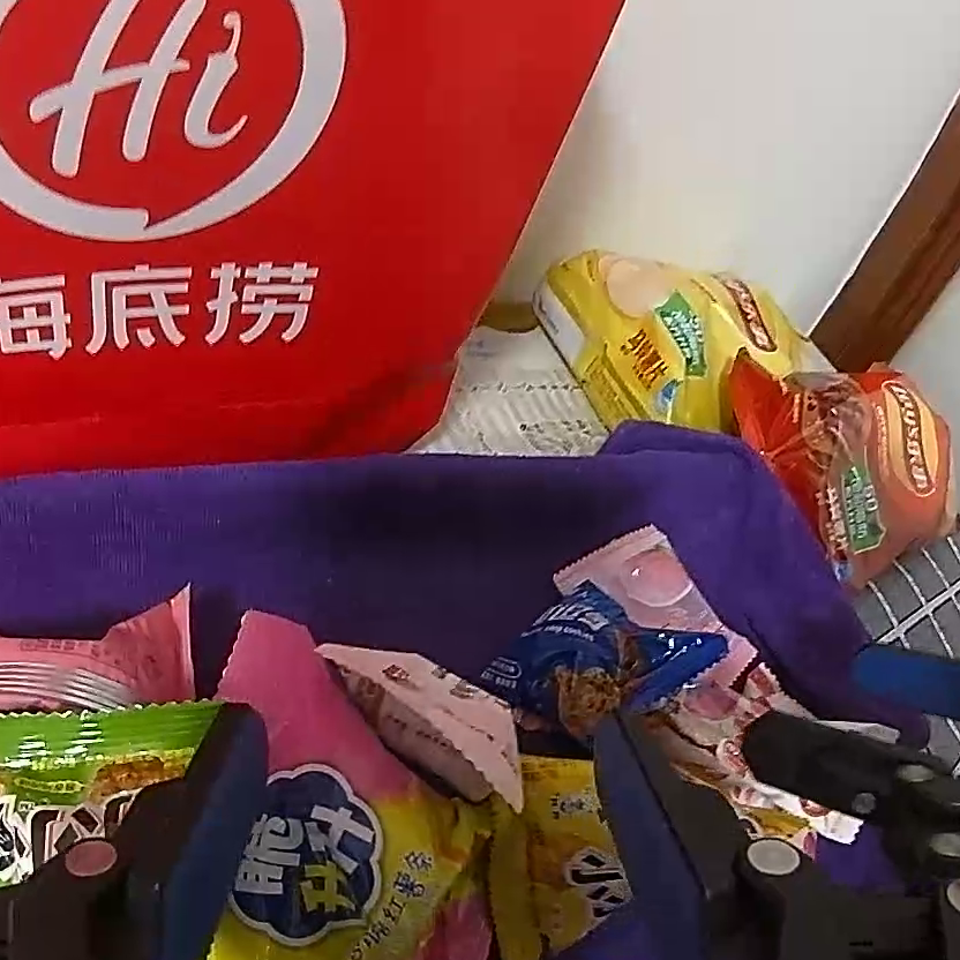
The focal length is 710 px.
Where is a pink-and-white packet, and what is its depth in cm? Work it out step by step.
Pixel: (433, 707)
Edges: (323, 661), (519, 769)
Size in pixels = √((519 - 323)² + (769 - 661)²) = 224 px
Actual size ≈ 5.2 cm
Depth = focal length · actual size / size in pixels = 710 · 5.2 / 224 = 16.5 cm
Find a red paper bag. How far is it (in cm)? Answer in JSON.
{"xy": [144, 119], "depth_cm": 12.2}
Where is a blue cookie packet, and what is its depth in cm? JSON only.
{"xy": [594, 661], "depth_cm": 20.8}
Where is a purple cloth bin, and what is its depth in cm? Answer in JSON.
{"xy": [237, 534], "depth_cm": 21.5}
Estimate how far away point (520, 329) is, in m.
0.368
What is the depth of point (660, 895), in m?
0.080
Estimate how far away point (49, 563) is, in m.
0.190
